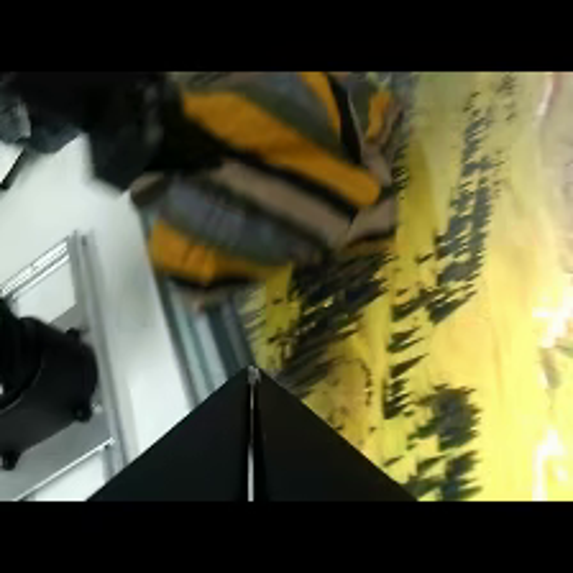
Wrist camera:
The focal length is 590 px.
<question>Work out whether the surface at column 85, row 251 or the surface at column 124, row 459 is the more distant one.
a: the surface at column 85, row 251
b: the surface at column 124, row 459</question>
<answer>a</answer>
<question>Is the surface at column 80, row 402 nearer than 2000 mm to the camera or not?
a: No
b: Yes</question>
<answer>b</answer>
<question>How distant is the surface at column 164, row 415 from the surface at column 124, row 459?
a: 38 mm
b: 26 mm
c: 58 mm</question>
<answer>c</answer>
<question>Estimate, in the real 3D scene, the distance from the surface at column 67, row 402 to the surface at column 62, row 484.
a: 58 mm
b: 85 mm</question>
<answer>b</answer>
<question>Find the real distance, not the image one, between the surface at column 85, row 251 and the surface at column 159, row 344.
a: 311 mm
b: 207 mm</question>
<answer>b</answer>
